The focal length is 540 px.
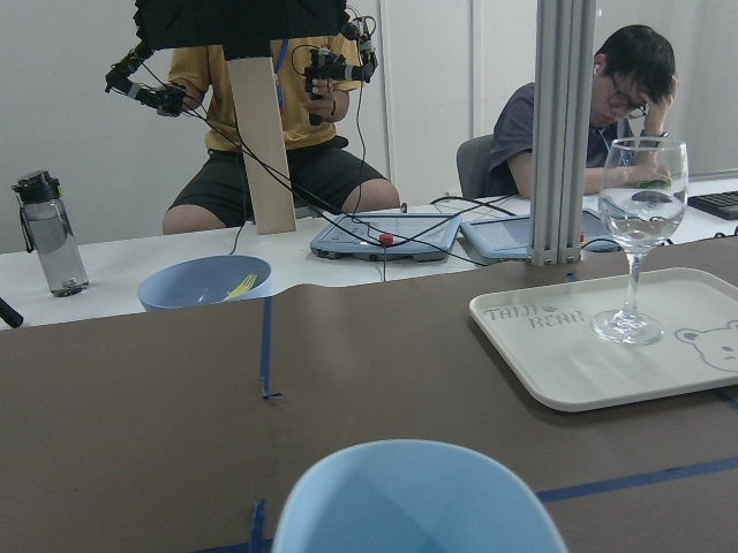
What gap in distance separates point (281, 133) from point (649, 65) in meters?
0.941

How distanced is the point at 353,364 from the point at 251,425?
12.4 cm

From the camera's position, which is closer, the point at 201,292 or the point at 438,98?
the point at 201,292

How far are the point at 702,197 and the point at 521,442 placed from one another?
1.096m

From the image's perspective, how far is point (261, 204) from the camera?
126.0 centimetres

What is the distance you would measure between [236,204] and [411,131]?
1310 mm

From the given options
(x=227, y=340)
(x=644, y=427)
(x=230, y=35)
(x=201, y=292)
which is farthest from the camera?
(x=230, y=35)

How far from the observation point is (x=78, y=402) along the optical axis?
20.68 inches

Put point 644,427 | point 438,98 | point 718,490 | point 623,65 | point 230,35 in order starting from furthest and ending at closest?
point 438,98 → point 623,65 → point 230,35 → point 644,427 → point 718,490

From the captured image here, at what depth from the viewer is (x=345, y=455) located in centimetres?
19.5

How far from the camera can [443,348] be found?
0.566 meters

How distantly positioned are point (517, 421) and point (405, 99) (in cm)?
225.9

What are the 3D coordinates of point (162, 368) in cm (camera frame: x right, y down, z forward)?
(-22.1, 9.4, 57.1)

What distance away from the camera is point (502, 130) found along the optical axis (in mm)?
1465

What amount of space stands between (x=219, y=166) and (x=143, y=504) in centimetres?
131.8

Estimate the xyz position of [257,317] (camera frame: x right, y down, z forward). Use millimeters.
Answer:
(-139, 47, 664)

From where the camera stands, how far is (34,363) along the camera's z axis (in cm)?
60.1

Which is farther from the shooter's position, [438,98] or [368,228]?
[438,98]

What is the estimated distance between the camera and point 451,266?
3.324ft

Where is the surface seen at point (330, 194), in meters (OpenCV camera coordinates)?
(-0.112, -0.244, 1.526)

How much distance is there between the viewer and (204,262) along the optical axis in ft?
2.902

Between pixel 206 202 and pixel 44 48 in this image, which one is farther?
pixel 44 48

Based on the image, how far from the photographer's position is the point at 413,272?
3.298 ft
